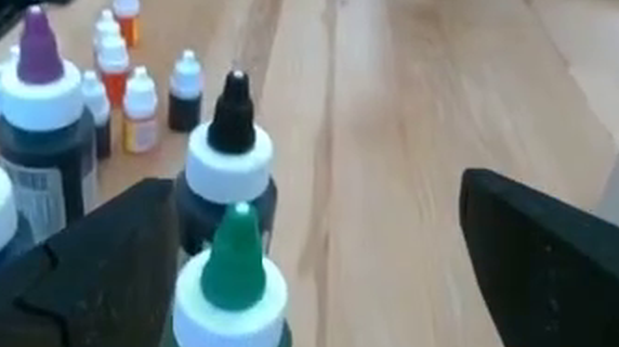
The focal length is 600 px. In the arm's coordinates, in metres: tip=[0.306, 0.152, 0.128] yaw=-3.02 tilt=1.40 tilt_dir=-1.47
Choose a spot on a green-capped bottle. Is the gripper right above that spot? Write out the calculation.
Green-capped bottle: pixel (227, 295)
Spot straight below the gripper: below the image
Offset right in the image ≈ -0.015 m
Offset up in the image ≈ 0.008 m
Image right, in the arm's axes = (cos(yaw), sin(yaw)) = (cos(-3.02), sin(-3.02)) = (-0.993, -0.121)
Image up, in the arm's axes = (-sin(yaw), cos(yaw)) = (0.121, -0.993)
Move = offset right × image right + offset up × image up = -0.015 × (-0.993, -0.121) + 0.008 × (0.121, -0.993) = (0.016, -0.006) m
Goal = tip + move = (0.306, 0.152) + (0.016, -0.006) = (0.322, 0.146) m
Length of the move = √(0.016² + (-0.006)²) = 0.017 m
Lined up (within 0.02 m)? 0.017 < 0.02, so yes
